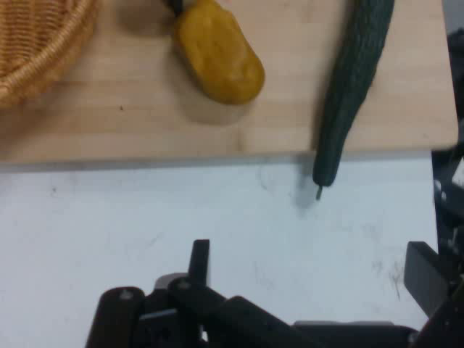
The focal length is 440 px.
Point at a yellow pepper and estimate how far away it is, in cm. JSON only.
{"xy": [228, 69], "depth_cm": 34.3}
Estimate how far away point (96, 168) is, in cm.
39.3
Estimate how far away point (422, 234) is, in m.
0.384
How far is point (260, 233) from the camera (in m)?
0.384
